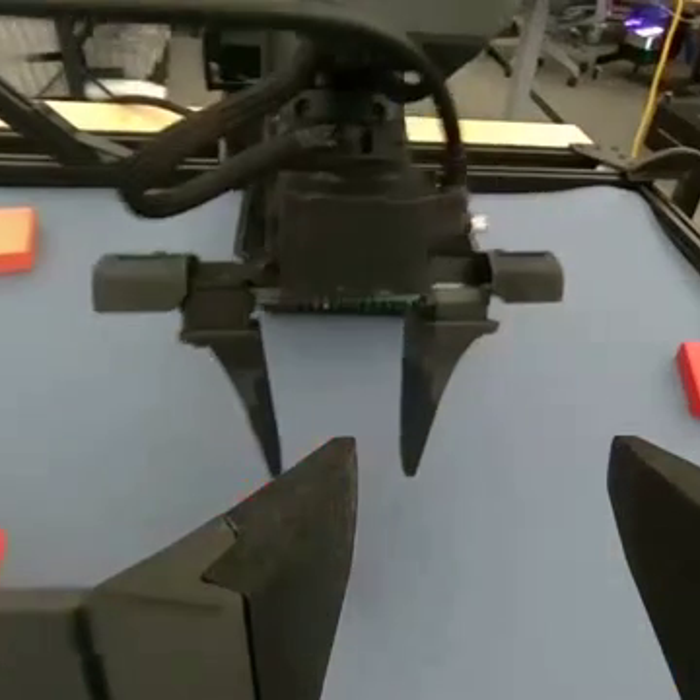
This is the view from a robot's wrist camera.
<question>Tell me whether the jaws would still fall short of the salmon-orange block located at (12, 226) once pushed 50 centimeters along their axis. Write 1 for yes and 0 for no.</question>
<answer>0</answer>
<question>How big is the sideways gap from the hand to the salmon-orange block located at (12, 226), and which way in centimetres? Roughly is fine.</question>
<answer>Left: 29 centimeters</answer>
